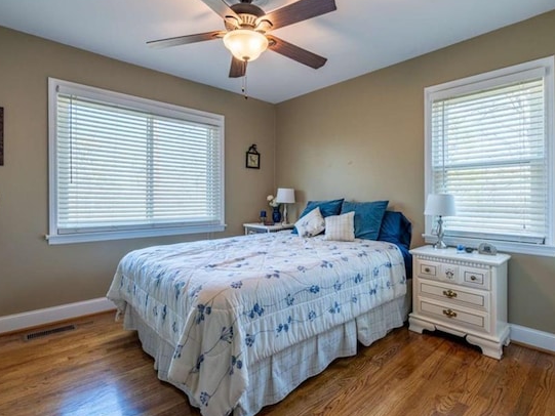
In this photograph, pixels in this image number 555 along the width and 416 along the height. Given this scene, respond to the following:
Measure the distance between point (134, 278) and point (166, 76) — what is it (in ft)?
7.88

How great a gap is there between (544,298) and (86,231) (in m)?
4.02

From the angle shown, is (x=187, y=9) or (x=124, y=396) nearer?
(x=124, y=396)

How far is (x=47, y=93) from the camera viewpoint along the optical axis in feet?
9.56

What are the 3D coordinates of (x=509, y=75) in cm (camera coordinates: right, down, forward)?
(189, -108, 247)

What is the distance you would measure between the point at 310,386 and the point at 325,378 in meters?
0.14

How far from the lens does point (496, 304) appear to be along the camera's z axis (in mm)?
2245

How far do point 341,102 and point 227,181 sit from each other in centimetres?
177

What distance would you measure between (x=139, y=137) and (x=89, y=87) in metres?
0.63

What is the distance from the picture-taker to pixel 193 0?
2229mm

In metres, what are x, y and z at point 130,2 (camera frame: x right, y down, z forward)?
(-1.05, -1.48, 2.30)

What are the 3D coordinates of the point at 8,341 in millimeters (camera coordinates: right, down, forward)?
(-2152, 1074, 2627)

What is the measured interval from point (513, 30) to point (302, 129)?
97.1 inches

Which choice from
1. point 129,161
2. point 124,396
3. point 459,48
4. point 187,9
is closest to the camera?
point 124,396

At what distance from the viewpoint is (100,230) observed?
10.6 feet

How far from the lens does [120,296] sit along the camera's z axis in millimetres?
2522

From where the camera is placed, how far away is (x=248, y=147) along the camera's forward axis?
14.5ft

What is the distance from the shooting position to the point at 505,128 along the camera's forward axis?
2.52m

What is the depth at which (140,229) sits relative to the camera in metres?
3.49

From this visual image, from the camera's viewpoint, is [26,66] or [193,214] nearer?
[26,66]

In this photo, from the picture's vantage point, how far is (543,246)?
7.57 feet

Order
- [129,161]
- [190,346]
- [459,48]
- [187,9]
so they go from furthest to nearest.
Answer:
1. [129,161]
2. [459,48]
3. [187,9]
4. [190,346]

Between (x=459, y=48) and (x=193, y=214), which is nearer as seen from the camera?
(x=459, y=48)
